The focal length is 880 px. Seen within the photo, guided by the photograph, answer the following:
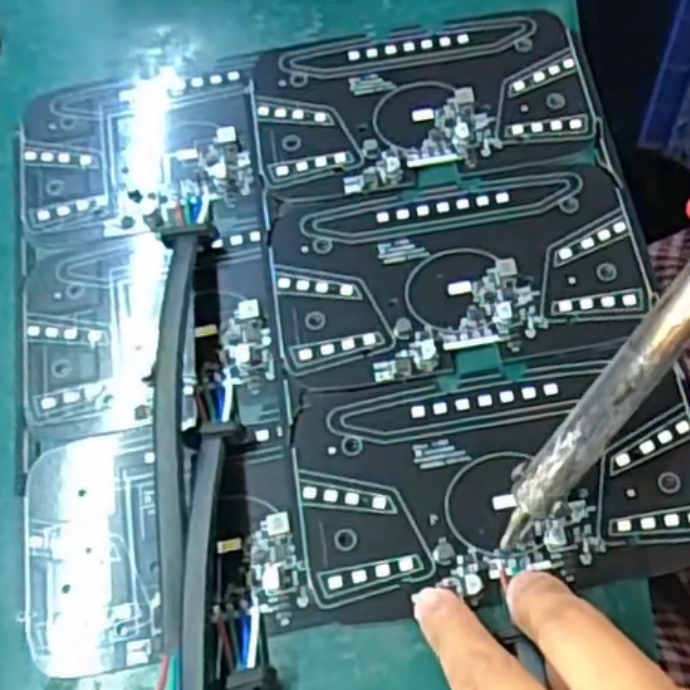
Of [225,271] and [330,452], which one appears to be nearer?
[330,452]

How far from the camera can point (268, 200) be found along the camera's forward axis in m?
0.342

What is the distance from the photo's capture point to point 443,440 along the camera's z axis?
0.286 m

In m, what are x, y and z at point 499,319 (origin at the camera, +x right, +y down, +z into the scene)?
(0.054, -0.008, 0.303)

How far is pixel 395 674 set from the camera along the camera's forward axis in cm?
25.7

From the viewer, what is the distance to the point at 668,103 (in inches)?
38.65

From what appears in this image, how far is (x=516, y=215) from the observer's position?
32.6 cm

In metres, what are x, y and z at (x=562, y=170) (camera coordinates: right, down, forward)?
(0.083, -0.066, 0.332)

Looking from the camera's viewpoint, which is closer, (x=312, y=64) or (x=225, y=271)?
(x=225, y=271)

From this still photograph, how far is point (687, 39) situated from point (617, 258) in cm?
68.9

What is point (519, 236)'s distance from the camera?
12.61 inches

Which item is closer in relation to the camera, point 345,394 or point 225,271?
point 345,394

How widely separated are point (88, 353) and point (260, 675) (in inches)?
5.27

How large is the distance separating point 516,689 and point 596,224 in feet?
0.581

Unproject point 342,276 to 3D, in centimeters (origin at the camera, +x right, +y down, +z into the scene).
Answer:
(0.0, -2.4, 32.0)

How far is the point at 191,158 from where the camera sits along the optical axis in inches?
14.06

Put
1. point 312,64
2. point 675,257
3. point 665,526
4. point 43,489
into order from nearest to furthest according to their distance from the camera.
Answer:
point 665,526 < point 43,489 < point 312,64 < point 675,257

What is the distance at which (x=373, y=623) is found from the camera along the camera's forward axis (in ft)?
0.867

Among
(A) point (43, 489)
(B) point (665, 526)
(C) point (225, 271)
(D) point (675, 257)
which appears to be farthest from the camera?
(D) point (675, 257)

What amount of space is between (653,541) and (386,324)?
4.54 inches

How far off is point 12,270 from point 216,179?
83 mm

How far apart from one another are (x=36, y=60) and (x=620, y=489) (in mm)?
296

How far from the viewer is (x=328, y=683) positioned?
0.260m
